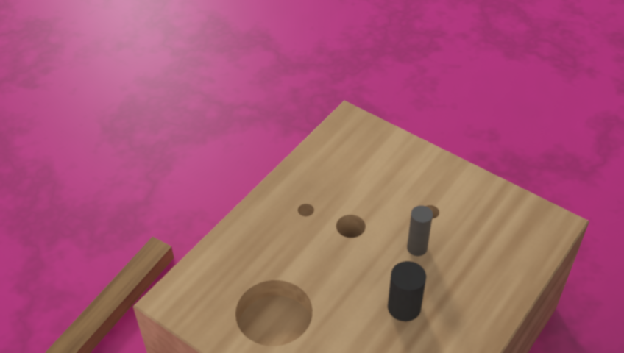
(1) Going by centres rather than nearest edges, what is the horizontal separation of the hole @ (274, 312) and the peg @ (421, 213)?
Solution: 4.8cm.
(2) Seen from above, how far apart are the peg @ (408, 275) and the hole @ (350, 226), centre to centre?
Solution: 3.3cm.
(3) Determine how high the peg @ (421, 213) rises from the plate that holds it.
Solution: 1.6cm.
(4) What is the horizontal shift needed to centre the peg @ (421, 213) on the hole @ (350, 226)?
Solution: 2.2cm.
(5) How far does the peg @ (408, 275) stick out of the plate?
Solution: 1.6cm.
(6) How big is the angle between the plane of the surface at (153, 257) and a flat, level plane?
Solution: 0°.
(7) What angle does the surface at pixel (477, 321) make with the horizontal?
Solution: 0°.
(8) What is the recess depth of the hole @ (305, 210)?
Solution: 0.3cm.
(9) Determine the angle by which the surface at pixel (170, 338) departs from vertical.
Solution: 0°.
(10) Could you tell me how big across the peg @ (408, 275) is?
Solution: 1.0cm.
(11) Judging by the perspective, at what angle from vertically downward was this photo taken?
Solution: 41°.
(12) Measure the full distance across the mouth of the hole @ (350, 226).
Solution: 0.9cm.
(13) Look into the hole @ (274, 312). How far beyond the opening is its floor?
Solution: 0.8cm.
